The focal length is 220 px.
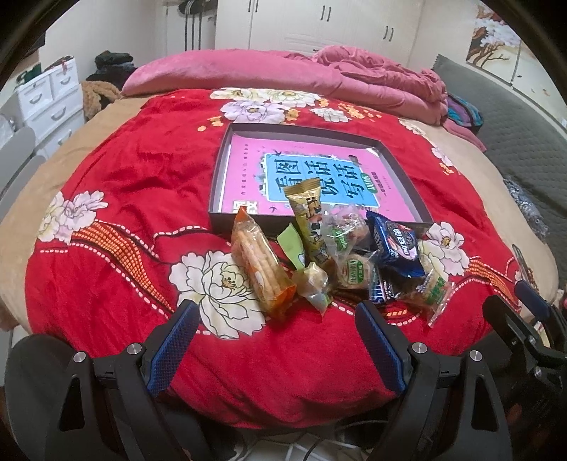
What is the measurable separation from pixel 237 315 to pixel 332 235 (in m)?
0.11

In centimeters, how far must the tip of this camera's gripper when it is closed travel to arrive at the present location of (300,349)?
8.2

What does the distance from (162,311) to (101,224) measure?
149 mm

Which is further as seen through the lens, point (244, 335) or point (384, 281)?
point (384, 281)

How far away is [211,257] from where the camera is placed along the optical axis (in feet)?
0.71

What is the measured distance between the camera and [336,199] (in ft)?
0.97

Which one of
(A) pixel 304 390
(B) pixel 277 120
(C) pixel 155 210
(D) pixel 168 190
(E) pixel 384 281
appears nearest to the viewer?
(A) pixel 304 390

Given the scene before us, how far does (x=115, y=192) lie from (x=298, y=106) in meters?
0.47

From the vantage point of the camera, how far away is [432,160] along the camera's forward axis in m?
0.44

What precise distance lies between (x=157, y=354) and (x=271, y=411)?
0.15 metres

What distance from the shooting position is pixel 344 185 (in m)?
0.32

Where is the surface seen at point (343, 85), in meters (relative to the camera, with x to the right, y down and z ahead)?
(0.224, -0.555, 0.600)

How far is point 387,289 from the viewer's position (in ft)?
0.65

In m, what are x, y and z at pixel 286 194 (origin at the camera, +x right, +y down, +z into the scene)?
(0.006, -0.046, 0.203)

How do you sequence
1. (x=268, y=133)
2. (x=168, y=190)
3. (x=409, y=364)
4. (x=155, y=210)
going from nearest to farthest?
(x=409, y=364) → (x=155, y=210) → (x=168, y=190) → (x=268, y=133)

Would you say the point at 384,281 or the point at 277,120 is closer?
the point at 384,281

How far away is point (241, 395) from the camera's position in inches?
6.24

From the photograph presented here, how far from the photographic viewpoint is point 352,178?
33.6cm

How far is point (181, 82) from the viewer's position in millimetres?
527

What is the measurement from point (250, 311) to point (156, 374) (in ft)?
0.44

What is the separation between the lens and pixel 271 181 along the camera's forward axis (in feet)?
1.00

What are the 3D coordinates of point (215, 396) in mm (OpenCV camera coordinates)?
(-58, 138, 156)

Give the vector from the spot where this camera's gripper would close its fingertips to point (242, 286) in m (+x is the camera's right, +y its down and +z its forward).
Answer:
(-0.036, 0.007, 0.075)

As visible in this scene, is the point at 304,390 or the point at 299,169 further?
the point at 299,169

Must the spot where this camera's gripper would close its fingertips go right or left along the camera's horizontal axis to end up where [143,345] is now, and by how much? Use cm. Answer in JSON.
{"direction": "left", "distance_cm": 5.5}

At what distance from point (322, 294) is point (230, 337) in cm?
9.1

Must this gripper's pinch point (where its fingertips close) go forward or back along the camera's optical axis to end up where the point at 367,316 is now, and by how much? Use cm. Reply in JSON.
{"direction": "back", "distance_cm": 3.3}
